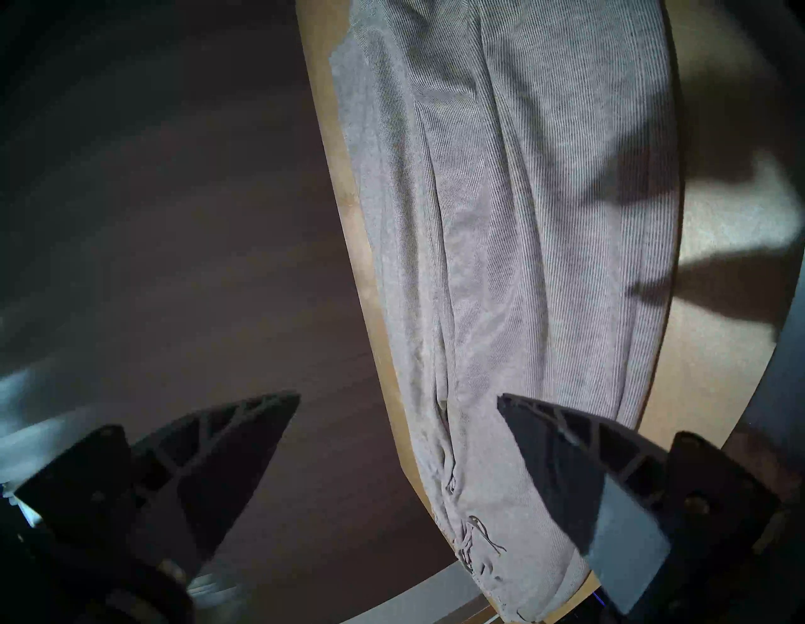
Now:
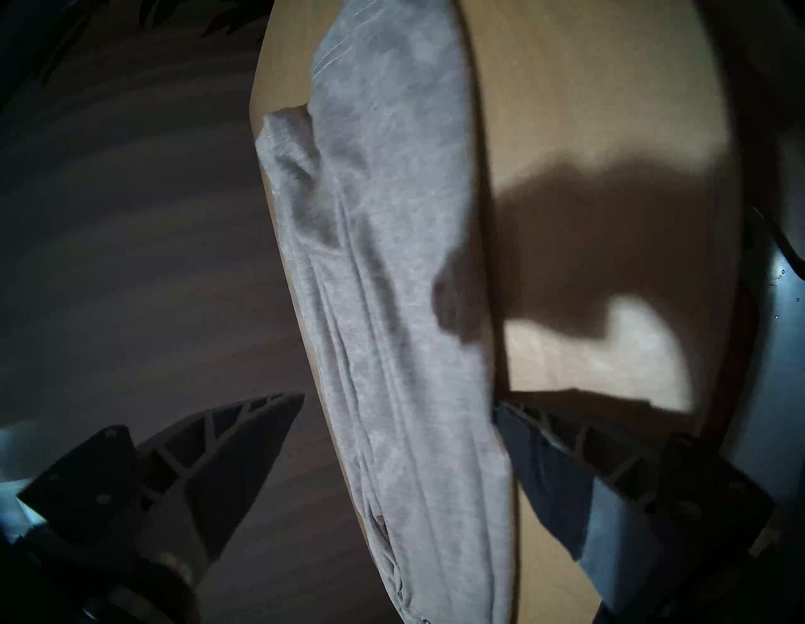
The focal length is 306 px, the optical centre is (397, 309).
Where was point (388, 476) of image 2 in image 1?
[475, 343]
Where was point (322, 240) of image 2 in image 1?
[441, 77]
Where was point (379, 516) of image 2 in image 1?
[443, 401]
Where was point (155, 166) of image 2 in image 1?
[177, 80]
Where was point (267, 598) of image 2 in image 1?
[294, 516]
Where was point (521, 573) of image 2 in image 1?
[652, 394]
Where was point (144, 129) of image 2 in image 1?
[165, 44]
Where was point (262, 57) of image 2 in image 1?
out of view
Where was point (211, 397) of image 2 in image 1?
[243, 318]
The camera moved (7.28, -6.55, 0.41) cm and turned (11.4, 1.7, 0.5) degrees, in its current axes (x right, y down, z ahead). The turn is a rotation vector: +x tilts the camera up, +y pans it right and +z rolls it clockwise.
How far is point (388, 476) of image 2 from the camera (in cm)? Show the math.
Same point in image 1: (475, 343)
Lens distortion: small
Corrected for the turn = (475, 343) rotated by (-11.4, -1.7, -0.5) degrees = (469, 406)
Shift in x = 469 - 388 = 81 px
Pixels from centre = 469 - 397 = 72 px
Depth = (focal length * move right - pixels from centre * move ahead) / shift = (306 * 7.28 - 72 * 0.41) / 81 = (2227.68 - 29.52) / 81 = 2198.16 / 81 = 27.1 cm
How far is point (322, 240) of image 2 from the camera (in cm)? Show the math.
Same point in image 1: (441, 77)
Lens distortion: too large to triangulate
Depth ≈ 20.6 cm
